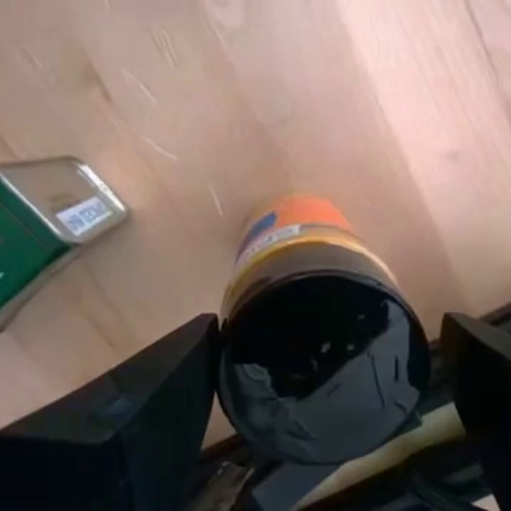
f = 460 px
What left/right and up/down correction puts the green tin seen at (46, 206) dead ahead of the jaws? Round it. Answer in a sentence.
Move 9 cm left and 2 cm up.
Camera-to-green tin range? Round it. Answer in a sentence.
It's roughly 14 cm from the lens.
